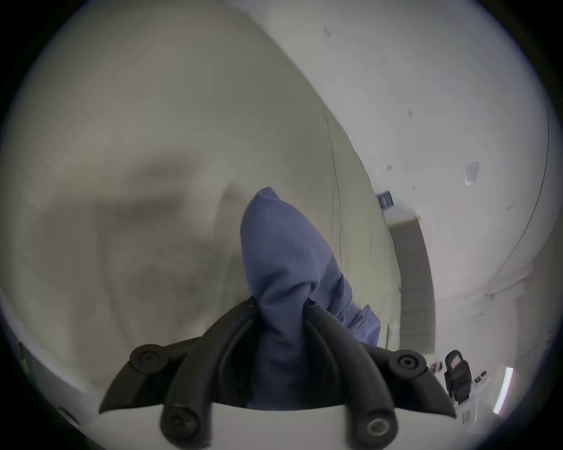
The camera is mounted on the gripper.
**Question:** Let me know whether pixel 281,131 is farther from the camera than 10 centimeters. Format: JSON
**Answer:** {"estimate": true}

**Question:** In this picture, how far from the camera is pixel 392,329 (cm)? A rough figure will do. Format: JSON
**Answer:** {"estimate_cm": 67}

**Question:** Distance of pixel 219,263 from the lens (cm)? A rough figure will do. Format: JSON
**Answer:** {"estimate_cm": 12}

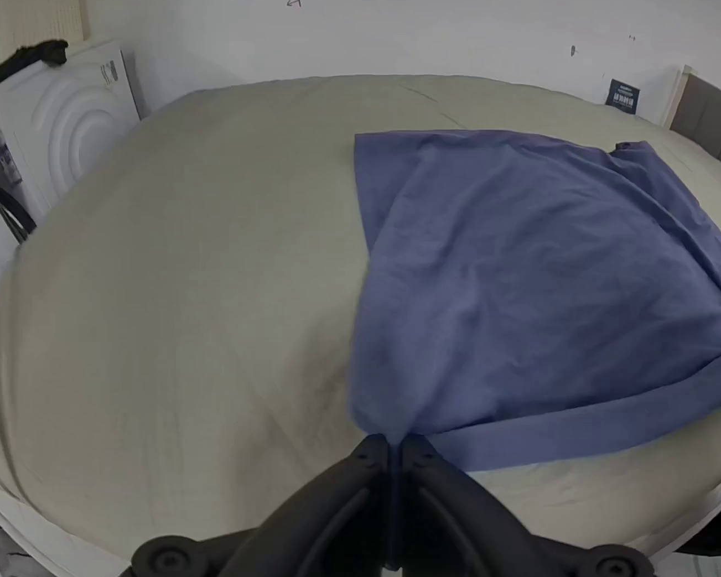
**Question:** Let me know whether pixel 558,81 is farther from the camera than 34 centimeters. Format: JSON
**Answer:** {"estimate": true}

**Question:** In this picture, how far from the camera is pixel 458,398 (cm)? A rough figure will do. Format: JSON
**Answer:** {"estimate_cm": 17}

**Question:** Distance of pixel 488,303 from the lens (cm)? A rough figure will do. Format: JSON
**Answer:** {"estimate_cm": 22}

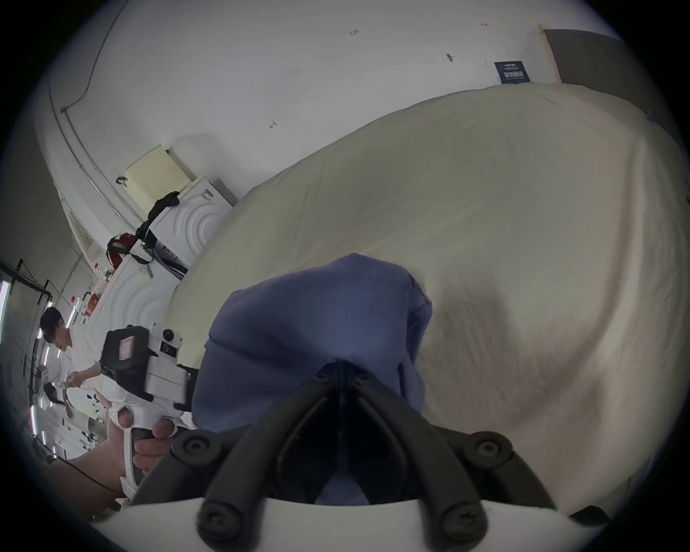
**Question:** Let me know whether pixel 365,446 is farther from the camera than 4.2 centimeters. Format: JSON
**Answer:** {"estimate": true}

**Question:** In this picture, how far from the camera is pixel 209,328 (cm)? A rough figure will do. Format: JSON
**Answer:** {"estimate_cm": 31}

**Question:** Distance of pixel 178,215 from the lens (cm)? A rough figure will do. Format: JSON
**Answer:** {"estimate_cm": 88}

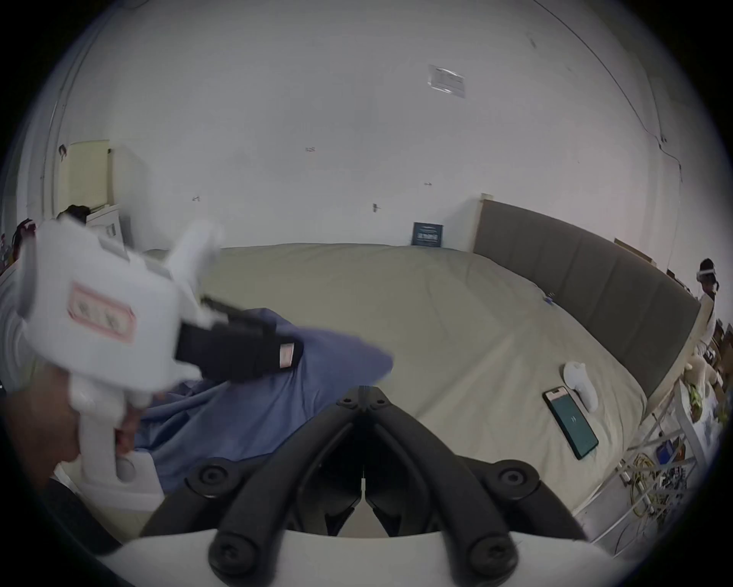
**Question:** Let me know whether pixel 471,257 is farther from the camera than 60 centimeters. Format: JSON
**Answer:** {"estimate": true}

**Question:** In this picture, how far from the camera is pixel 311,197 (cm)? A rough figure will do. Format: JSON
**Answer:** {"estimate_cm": 97}

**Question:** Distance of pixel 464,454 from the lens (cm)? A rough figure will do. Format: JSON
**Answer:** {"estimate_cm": 23}

